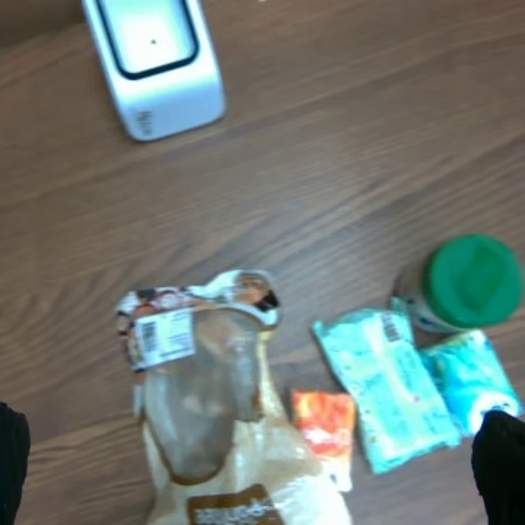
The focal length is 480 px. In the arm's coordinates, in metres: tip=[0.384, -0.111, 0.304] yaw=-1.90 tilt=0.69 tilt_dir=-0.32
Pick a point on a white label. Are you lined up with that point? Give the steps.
White label: at (165, 328)
Where the gripper would land if lowered straight down: (245, 391)
Offset right in the image ≈ -0.065 m
Offset up in the image ≈ 0.047 m
Image right, in the arm's axes = (cos(yaw), sin(yaw)) = (cos(-1.90), sin(-1.90)) = (-0.323, -0.946)
Image up, in the arm's axes = (-sin(yaw), cos(yaw)) = (0.946, -0.323)
Move = offset right * image right + offset up * image up = -0.065 * (-0.323, -0.946) + 0.047 * (0.946, -0.323) = (0.065, 0.046) m
New position = tip + move = (0.384, -0.111) + (0.065, 0.046) = (0.449, -0.065) m
Length of the move = sqrt(0.065^2 + 0.046^2) = 0.080 m
Lined up (within 0.02 m)? 0.080 >= 0.02, so no
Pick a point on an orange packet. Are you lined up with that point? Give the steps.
Orange packet: at (324, 410)
Where the gripper would land if lowered straight down: (245, 391)
Offset right in the image ≈ 0.062 m
Offset up in the image ≈ -0.014 m
Image right, in the arm's axes = (cos(yaw), sin(yaw)) = (cos(-1.90), sin(-1.90)) = (-0.323, -0.946)
Image up, in the arm's axes = (-sin(yaw), cos(yaw)) = (0.946, -0.323)
Move = offset right * image right + offset up * image up = 0.062 * (-0.323, -0.946) + (-0.014) * (0.946, -0.323) = (-0.033, -0.054) m
New position = tip + move = (0.384, -0.111) + (-0.033, -0.054) = (0.351, -0.165) m
Length of the move = sqrt((-0.033)^2 + (-0.054)^2) = 0.063 m
Lined up (within 0.02 m)? 0.063 >= 0.02, so no
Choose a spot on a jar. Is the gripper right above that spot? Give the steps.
Jar: at (460, 290)
Where the gripper would land if lowered straight down: (245, 391)
Offset right in the image ≈ 0.148 m
Offset up in the image ≈ 0.071 m
Image right, in the arm's axes = (cos(yaw), sin(yaw)) = (cos(-1.90), sin(-1.90)) = (-0.323, -0.946)
Image up, in the arm's axes = (-sin(yaw), cos(yaw)) = (0.946, -0.323)
Move = offset right * image right + offset up * image up = 0.148 * (-0.323, -0.946) + 0.071 * (0.946, -0.323) = (0.019, -0.163) m
New position = tip + move = (0.384, -0.111) + (0.019, -0.163) = (0.403, -0.274) m
Length of the move = sqrt(0.019^2 + (-0.163)^2) = 0.164 m
Lined up (within 0.02 m)? 0.164 >= 0.02, so no
